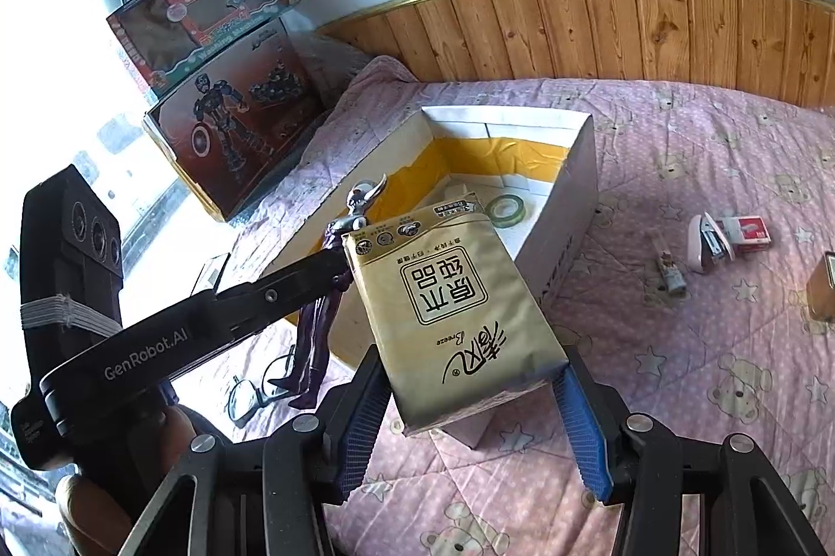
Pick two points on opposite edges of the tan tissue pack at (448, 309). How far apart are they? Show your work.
Actual size: about 5.0 cm
Edge pixels: (375, 336), (524, 283)
Size in the image = sqrt((524 - 375)^2 + (336 - 283)^2) = 158 px
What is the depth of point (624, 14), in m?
0.49
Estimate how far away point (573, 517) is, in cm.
21.3
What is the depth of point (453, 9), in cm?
62.4
